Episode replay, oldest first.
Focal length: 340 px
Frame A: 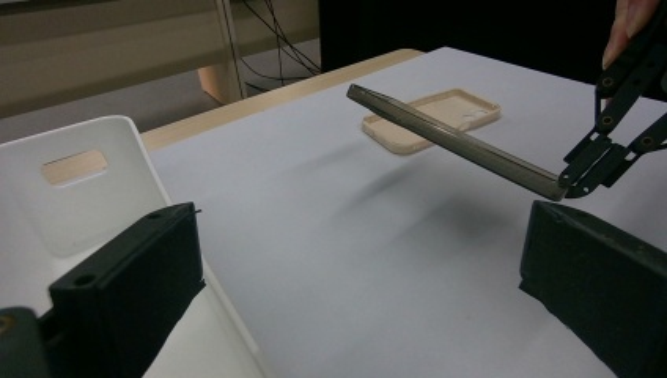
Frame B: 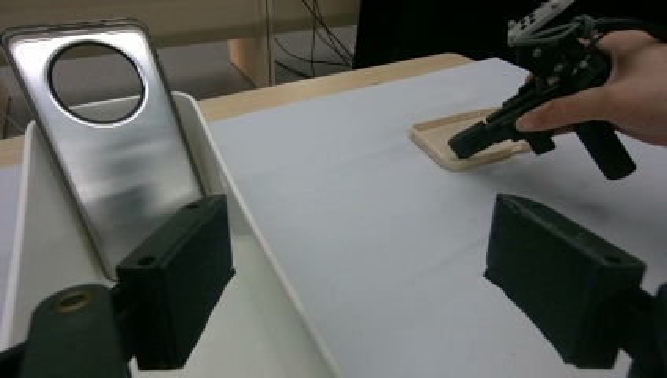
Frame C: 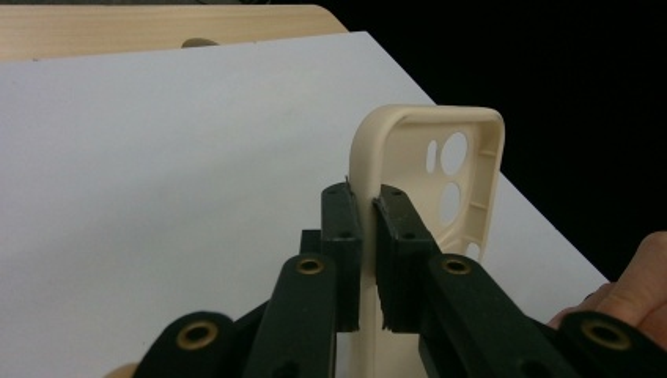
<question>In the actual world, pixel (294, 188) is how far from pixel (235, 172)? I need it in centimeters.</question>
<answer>5.2 centimeters</answer>
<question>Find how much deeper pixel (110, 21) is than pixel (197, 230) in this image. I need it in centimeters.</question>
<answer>10.4 centimeters</answer>
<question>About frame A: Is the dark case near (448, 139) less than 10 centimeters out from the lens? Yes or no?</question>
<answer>no</answer>
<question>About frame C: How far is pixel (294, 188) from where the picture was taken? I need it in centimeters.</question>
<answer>29.6 centimeters</answer>
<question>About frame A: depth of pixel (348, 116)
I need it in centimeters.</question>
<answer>44.7 centimeters</answer>
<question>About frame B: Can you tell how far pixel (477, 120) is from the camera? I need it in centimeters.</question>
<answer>44.0 centimeters</answer>
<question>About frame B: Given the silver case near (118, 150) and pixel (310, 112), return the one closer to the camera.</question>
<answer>the silver case near (118, 150)</answer>
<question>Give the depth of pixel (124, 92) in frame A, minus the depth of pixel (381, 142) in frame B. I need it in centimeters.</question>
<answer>182.4 centimeters</answer>
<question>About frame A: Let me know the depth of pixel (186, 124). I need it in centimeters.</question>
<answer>48.8 centimeters</answer>
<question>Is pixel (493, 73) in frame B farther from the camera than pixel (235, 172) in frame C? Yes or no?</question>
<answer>yes</answer>
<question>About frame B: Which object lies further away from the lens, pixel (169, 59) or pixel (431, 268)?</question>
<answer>pixel (169, 59)</answer>
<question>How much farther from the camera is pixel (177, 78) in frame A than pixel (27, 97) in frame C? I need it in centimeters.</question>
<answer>211.7 centimeters</answer>
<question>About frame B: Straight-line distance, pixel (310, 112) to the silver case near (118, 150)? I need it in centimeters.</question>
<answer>24.6 centimeters</answer>
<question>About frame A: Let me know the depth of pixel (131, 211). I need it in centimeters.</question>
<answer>29.0 centimeters</answer>
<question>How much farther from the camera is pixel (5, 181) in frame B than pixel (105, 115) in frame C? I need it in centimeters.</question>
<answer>4.5 centimeters</answer>
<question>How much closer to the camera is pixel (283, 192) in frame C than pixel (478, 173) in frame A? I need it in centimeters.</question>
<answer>5.5 centimeters</answer>
